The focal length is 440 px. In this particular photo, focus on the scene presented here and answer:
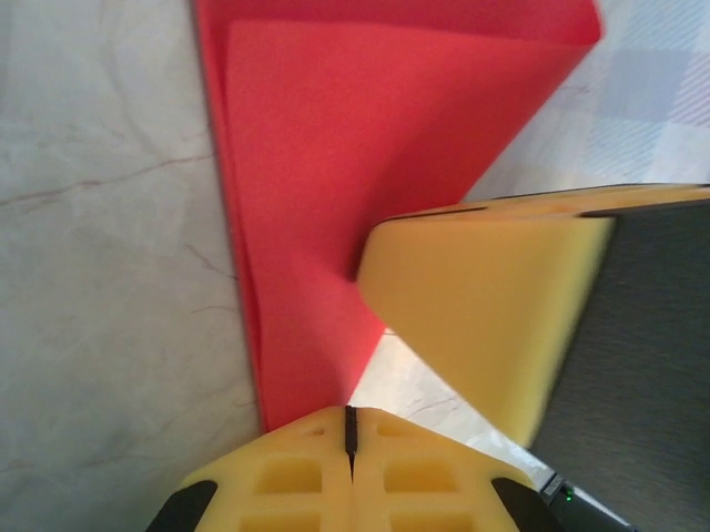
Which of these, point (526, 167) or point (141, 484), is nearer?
point (141, 484)

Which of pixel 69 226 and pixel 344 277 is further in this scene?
pixel 344 277

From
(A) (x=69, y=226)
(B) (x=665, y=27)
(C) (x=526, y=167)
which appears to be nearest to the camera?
(A) (x=69, y=226)

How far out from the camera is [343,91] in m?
0.068

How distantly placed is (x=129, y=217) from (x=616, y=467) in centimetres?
6.9

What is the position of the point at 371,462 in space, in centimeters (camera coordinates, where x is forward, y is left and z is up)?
(6.7, -0.3, -3.0)

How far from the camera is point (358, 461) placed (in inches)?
2.65

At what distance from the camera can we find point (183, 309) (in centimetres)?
6.2

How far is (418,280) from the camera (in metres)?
0.072

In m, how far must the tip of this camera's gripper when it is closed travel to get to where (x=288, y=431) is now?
0.020

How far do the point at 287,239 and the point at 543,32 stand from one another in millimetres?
85

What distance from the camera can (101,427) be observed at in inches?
2.31

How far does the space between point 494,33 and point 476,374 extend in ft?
0.237

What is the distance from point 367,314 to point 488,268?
0.035 meters

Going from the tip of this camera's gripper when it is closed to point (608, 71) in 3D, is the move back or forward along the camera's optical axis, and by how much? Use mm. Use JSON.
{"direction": "forward", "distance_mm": 59}

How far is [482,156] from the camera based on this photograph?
10.5 centimetres

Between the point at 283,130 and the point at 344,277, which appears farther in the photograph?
the point at 344,277

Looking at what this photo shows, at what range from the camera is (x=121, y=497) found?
65mm

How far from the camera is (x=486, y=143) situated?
0.105 metres

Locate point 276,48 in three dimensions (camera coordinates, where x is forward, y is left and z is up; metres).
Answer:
(0.057, 0.009, 0.029)

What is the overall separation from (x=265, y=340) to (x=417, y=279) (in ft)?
0.091

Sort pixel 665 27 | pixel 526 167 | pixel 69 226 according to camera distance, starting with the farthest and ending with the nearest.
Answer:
pixel 665 27 → pixel 526 167 → pixel 69 226

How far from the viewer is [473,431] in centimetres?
17.9

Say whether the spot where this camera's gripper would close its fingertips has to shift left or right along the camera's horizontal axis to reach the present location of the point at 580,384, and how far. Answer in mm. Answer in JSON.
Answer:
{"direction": "right", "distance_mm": 30}

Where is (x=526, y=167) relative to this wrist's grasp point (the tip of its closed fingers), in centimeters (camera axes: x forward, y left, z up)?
(3.6, -5.2, 6.5)

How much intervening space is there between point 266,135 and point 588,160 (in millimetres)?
152

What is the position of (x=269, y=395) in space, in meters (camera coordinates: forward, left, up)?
(0.080, 0.015, -0.023)
